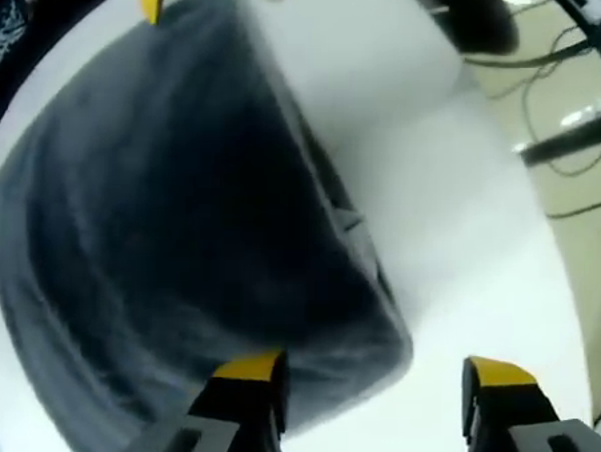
> From the camera, how far is the spot at pixel (477, 280)? A rough figure will do.
168 millimetres
> What's the depth to the table @ (456, 218)? A rough figure will do.
171 millimetres
> Say the depth of the spot at pixel (547, 356). A rough figure will do.
162 millimetres
> Is it the case that the spot at pixel (544, 152) is closer to the camera than the spot at pixel (555, 274)?
No
